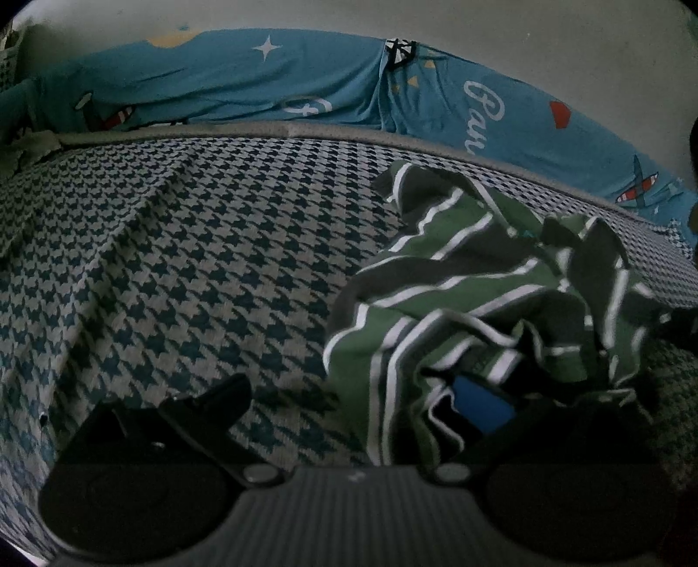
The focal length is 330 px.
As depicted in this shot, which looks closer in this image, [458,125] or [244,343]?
[244,343]

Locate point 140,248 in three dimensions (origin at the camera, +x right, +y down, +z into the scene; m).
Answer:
(-0.173, -0.041, 0.217)

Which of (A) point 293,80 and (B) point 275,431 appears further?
(A) point 293,80

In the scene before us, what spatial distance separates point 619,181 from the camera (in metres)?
0.512

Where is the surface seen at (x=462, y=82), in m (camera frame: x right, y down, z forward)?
(0.168, -0.346, 0.418)

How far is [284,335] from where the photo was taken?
0.187 meters

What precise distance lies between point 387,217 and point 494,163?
0.991 ft

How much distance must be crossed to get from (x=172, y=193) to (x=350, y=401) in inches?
10.43

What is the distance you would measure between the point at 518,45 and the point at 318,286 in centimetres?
61.5

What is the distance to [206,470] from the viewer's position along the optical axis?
0.057 metres

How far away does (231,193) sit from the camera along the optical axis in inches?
11.45

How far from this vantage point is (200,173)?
12.21 inches

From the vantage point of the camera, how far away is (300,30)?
0.373m

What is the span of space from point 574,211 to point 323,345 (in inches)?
18.47

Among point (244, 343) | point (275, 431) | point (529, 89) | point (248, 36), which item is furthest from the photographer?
point (529, 89)

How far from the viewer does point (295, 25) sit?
15.64 inches

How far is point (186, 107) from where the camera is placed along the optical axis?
15.35 inches

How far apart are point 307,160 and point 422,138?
0.207m

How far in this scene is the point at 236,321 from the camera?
0.188 m

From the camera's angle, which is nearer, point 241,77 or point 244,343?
point 244,343

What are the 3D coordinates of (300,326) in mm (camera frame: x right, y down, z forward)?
(-34, 16, 193)

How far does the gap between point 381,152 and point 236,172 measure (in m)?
0.198

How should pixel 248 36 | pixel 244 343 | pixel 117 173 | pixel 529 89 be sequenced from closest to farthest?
pixel 244 343 → pixel 117 173 → pixel 248 36 → pixel 529 89
